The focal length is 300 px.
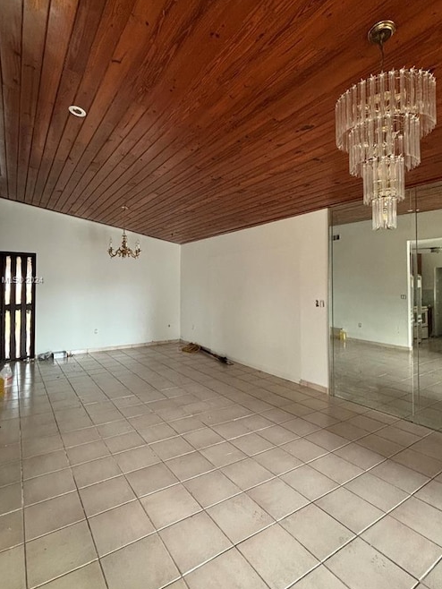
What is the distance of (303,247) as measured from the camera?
4519 mm

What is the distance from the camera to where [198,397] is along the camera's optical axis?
161 inches

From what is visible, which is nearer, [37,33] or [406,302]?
[37,33]

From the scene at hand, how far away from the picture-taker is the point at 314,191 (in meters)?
3.62

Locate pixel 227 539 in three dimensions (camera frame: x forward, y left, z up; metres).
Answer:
(1.82, -0.04, -1.43)

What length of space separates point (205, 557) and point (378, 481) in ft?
4.80

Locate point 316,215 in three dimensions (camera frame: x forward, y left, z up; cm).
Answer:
(432, -138, 117)

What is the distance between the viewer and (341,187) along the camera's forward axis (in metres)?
3.47

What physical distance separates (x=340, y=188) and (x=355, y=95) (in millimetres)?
2101

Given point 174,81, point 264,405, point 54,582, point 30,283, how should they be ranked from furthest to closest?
point 30,283 → point 264,405 → point 174,81 → point 54,582

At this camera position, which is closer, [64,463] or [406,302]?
[64,463]

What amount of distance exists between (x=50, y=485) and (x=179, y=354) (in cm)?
443

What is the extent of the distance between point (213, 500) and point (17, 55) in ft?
10.8

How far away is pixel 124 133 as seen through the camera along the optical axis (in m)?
2.61

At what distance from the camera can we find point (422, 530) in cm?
193

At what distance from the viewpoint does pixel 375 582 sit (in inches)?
62.4

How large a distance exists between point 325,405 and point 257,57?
3714 millimetres

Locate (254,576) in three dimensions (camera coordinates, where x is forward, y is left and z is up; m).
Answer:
(1.60, -0.17, -1.43)

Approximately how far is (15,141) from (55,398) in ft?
10.5

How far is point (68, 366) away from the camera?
18.3 ft

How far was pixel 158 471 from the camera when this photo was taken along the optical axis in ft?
8.09

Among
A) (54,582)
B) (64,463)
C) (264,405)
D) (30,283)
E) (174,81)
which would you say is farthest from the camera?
(30,283)
